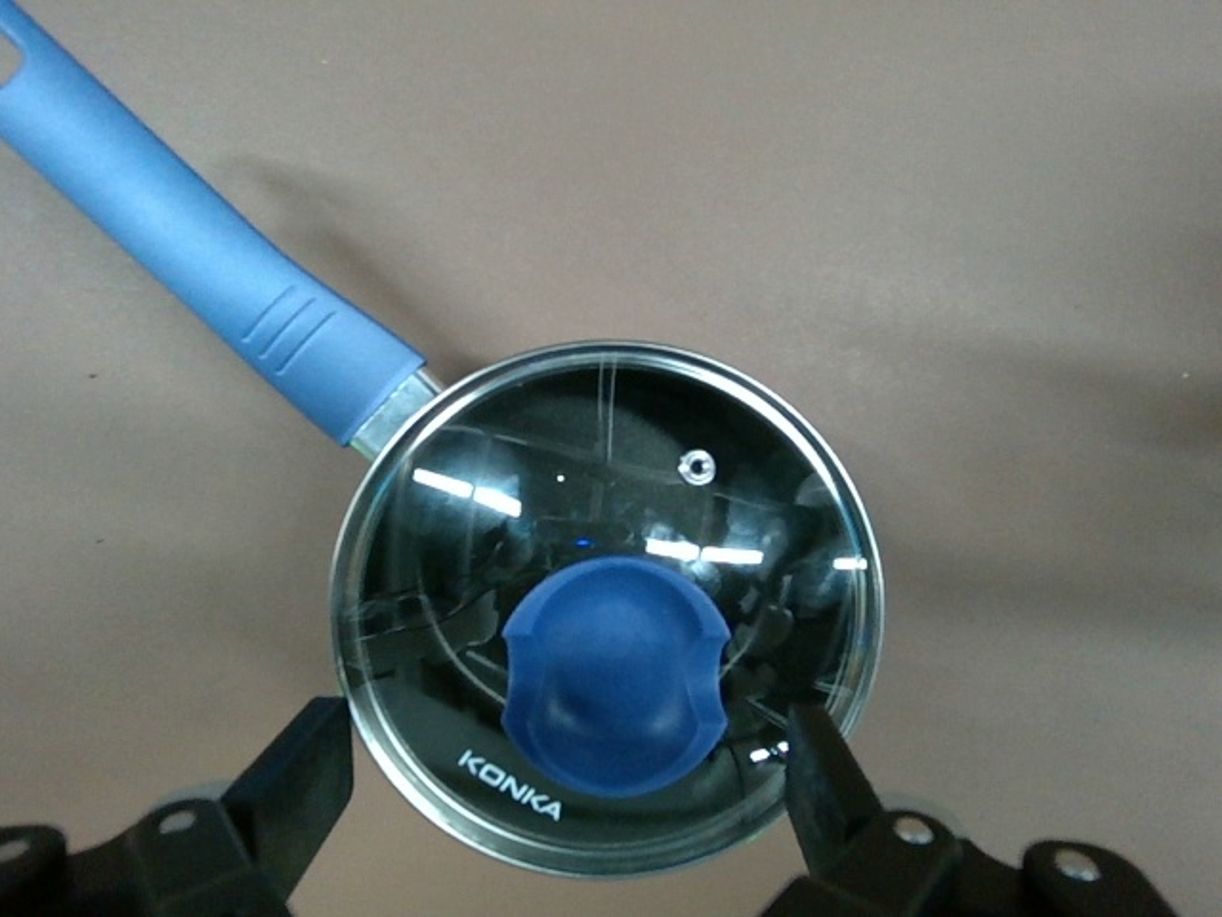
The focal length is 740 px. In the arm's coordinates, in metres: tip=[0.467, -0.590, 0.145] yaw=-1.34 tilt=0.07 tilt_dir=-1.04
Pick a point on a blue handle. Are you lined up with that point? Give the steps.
Blue handle: at (329, 358)
Going straight down, the gripper lands at: (570, 710)
Offset right in the picture ≈ -0.068 m
Offset up in the picture ≈ 0.092 m
Picture right, in the arm's axes = (cos(yaw), sin(yaw)) = (cos(-1.34), sin(-1.34)) = (0.229, -0.973)
Picture up, in the arm's axes = (-sin(yaw), cos(yaw)) = (0.973, 0.229)
Move = offset right · picture right + offset up · picture up = -0.068 · (0.229, -0.973) + 0.092 · (0.973, 0.229) = (0.074, 0.087) m
Goal = tip + move = (0.467, -0.590) + (0.074, 0.087) = (0.541, -0.503) m
Length of the move = √(0.074² + 0.087²) = 0.114 m
Lined up (within 0.02 m)? 0.114 ≥ 0.02, so no
